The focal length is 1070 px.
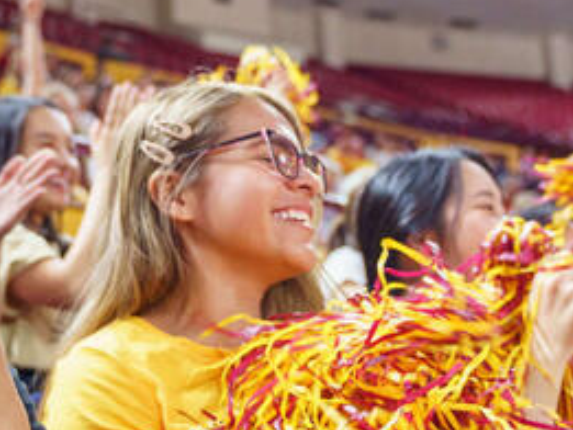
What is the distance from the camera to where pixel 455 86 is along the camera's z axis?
16022 millimetres

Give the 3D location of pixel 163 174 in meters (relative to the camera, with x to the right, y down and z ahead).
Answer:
(-0.19, -0.06, 1.62)

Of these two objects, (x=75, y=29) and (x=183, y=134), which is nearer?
(x=183, y=134)

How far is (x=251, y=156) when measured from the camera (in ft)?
5.18

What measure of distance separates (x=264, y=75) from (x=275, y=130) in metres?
1.08

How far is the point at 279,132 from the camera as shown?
159 centimetres

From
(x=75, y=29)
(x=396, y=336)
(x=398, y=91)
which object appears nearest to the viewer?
(x=396, y=336)

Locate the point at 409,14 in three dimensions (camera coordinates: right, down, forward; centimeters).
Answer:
(173, -281, 1519)

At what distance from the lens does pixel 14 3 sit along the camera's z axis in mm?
11446

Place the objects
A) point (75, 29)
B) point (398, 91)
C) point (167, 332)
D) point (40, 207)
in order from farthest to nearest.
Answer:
point (398, 91), point (75, 29), point (40, 207), point (167, 332)

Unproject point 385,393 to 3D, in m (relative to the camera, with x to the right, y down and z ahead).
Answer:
(0.12, 0.21, 1.25)

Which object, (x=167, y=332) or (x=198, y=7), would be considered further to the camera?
(x=198, y=7)

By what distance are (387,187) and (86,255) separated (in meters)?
0.59

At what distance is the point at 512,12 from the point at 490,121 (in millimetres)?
1546

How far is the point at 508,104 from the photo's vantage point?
1626cm

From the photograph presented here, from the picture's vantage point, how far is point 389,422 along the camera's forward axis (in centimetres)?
118

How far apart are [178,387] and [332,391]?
0.76 feet

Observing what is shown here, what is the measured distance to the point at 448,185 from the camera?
2.01m

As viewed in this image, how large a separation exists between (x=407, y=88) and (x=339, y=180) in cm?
775

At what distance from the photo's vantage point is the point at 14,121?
254 cm

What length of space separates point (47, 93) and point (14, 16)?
7564 mm

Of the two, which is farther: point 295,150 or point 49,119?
point 49,119

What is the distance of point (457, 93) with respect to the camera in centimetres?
1602
